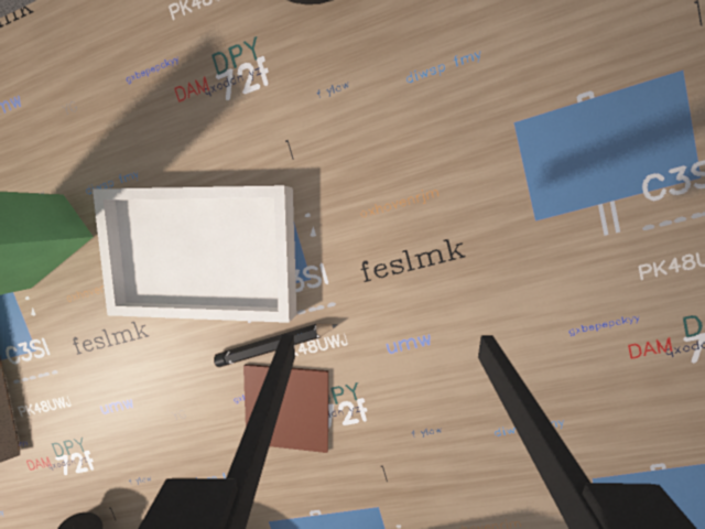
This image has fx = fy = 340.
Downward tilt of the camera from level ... 78 degrees
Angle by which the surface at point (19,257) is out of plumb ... 0 degrees
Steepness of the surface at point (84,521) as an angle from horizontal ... 90 degrees
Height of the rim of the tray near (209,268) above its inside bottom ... 1.0 cm
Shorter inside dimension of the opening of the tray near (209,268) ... 7.1 cm
